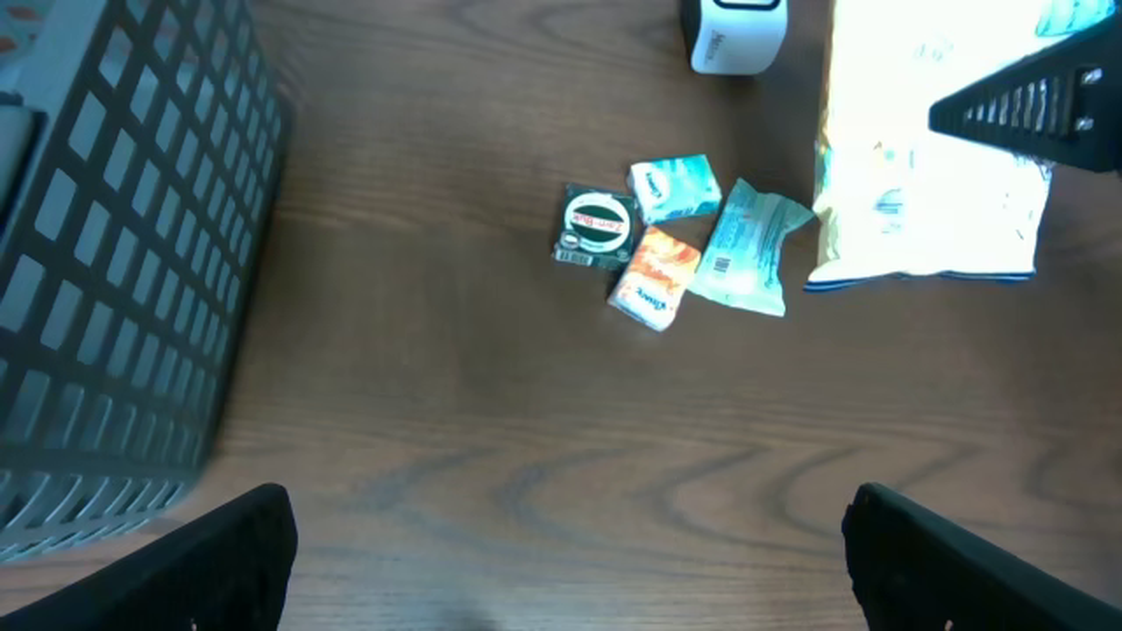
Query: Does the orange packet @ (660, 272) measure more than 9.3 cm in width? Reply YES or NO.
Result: NO
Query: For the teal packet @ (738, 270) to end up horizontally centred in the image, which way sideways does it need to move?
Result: left
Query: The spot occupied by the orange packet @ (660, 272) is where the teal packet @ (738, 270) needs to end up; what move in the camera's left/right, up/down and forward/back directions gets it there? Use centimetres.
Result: left: 6.7 cm, then down: 0.2 cm, then back: 0.9 cm
